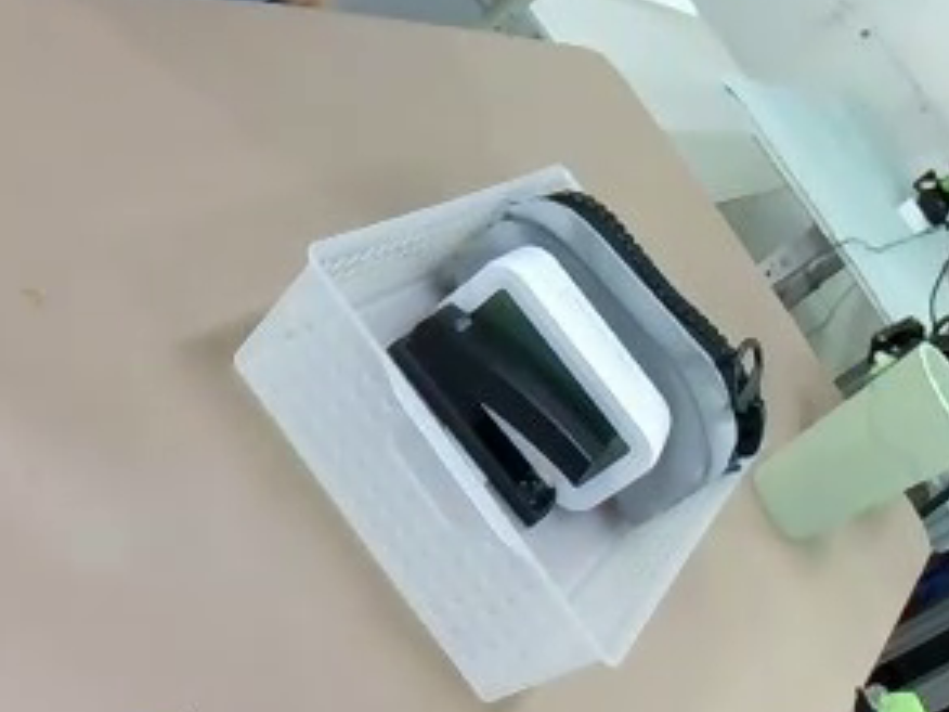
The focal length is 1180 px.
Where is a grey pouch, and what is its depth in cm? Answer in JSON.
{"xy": [706, 378], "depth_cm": 62.4}
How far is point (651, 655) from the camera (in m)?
0.622
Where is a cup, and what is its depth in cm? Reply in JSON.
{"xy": [908, 427], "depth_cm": 74.4}
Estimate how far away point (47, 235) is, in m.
0.482
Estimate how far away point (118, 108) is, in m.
0.563
